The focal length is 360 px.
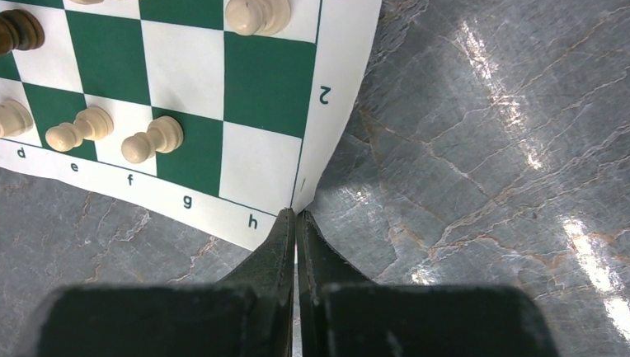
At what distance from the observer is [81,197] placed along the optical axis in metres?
0.203

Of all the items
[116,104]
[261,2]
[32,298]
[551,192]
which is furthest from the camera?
[32,298]

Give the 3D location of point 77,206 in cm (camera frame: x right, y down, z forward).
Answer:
(-14.4, 1.7, 20.7)

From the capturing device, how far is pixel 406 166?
147 millimetres

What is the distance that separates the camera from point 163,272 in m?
0.218

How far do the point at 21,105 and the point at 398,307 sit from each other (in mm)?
220

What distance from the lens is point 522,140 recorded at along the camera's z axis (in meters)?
0.131

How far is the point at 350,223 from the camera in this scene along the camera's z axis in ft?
0.549

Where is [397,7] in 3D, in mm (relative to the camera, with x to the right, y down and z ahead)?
(27, -57, 120)

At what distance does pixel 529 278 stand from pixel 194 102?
0.542 feet

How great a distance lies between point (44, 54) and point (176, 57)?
0.231 feet

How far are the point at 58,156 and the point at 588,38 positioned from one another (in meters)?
0.239

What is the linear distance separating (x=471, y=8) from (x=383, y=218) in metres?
0.088

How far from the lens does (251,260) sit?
0.092 meters

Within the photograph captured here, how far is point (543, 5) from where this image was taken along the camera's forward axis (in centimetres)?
11.1

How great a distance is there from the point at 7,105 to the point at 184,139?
99mm

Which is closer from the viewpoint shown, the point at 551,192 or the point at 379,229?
the point at 551,192

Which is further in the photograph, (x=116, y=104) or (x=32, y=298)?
(x=32, y=298)

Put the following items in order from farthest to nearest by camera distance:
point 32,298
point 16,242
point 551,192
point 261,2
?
point 32,298 > point 16,242 > point 551,192 > point 261,2

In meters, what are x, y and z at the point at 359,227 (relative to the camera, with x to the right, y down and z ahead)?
(0.021, 0.023, 0.167)

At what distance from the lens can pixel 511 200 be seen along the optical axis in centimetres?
14.4

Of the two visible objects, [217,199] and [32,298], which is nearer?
[217,199]

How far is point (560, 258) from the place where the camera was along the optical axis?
15.1 cm
